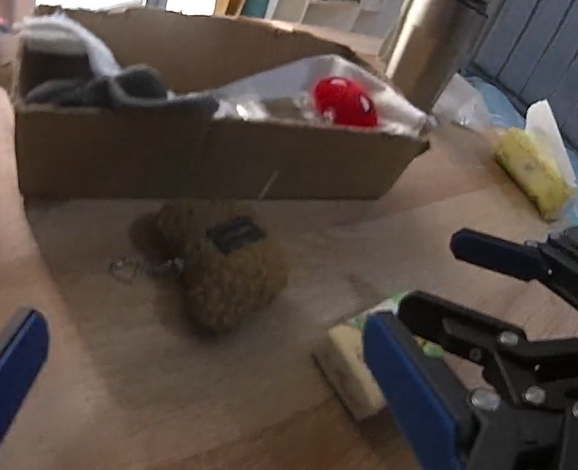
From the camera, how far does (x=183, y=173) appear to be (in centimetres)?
20.4

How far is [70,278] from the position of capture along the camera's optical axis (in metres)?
0.166

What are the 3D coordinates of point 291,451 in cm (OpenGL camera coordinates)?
(0.6, -9.5, -15.9)

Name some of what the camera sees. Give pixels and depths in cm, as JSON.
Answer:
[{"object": "brown plush", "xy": [228, 276], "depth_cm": 17.1}]

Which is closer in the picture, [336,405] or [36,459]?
[36,459]

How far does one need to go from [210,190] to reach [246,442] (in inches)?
5.46

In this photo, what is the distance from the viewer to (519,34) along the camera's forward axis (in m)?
1.665

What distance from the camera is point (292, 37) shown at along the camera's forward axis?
29.2 centimetres

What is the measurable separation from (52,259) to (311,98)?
20.1cm

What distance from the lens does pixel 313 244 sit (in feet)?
0.809

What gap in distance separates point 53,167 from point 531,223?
1.526 feet

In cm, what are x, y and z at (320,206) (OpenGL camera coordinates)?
(2.2, 1.9, -27.3)

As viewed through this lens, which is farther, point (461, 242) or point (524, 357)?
point (461, 242)

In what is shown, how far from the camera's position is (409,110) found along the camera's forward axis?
10.59 inches

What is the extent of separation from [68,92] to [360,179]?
19.0 centimetres

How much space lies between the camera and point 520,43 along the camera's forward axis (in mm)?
1691

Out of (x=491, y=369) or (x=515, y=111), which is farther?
(x=515, y=111)

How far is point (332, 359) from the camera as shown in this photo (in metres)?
0.183
